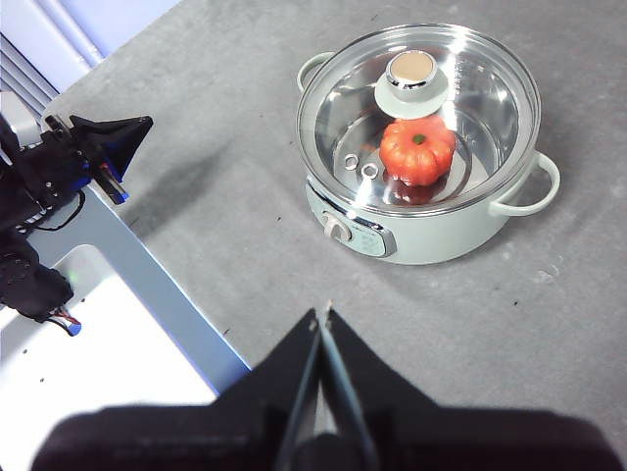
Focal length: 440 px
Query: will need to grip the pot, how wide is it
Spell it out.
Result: Twenty-three centimetres
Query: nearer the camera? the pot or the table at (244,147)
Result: The pot
